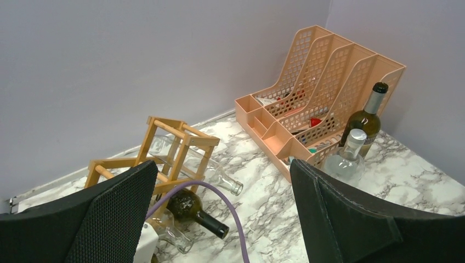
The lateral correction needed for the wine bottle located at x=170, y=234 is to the left.
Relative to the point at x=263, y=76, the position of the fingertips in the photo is lower.
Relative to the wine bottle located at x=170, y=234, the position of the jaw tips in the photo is higher.
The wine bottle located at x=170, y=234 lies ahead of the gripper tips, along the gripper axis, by 2.4 inches.
